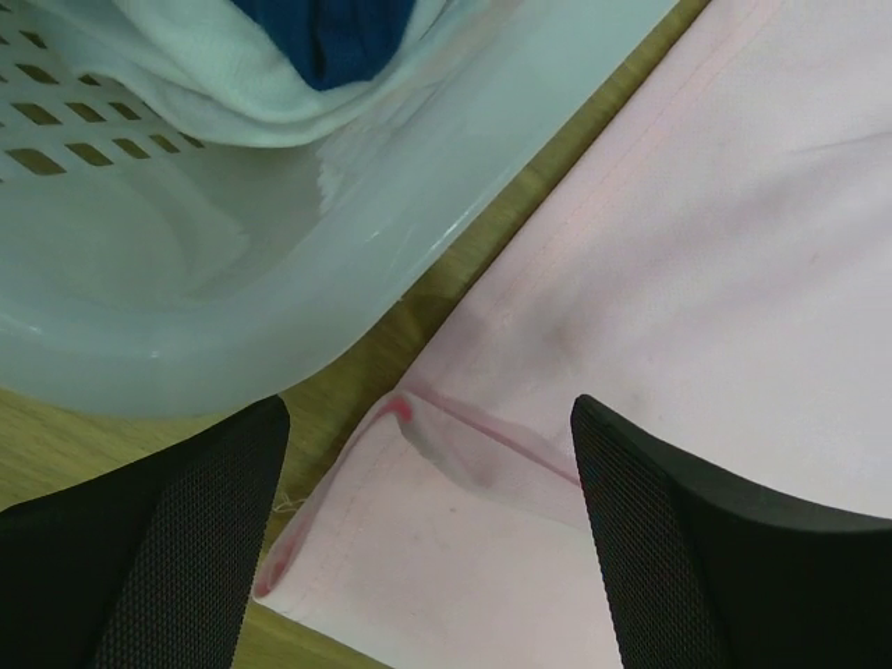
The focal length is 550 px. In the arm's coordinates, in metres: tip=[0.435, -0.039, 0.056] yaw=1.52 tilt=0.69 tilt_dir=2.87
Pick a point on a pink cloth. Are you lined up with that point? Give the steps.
Pink cloth: at (698, 282)
Going straight down, the gripper lands at: (411, 375)
Offset right in the picture ≈ 0.102 m
Offset up in the picture ≈ 0.030 m
Picture right, in the arm's axes = (cos(yaw), sin(yaw)) = (cos(1.52), sin(1.52)) = (0.051, 0.999)
Picture up, in the arm's axes = (-sin(yaw), cos(yaw)) = (-0.999, 0.051)
Move = offset right × picture right + offset up × picture up = 0.102 × (0.051, 0.999) + 0.030 × (-0.999, 0.051) = (-0.025, 0.103) m
Goal = tip + move = (0.435, -0.039) + (-0.025, 0.103) = (0.410, 0.064) m
Length of the move = √((-0.025)² + 0.103²) = 0.106 m
Lined up (within 0.02 m)? 0.106 ≥ 0.02, so no
